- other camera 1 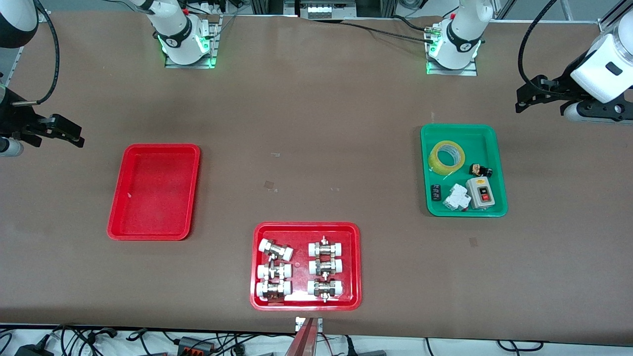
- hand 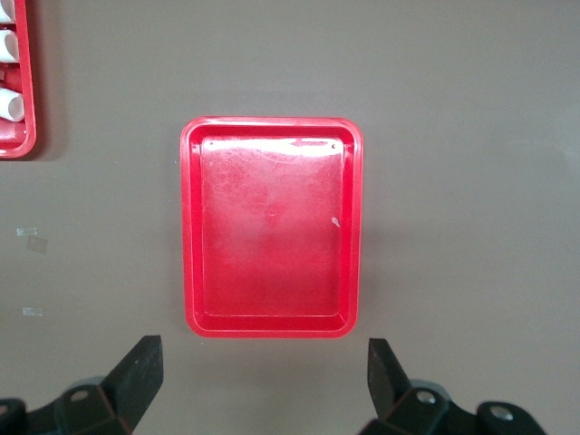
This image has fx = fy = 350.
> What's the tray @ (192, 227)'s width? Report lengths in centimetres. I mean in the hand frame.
26.5 cm
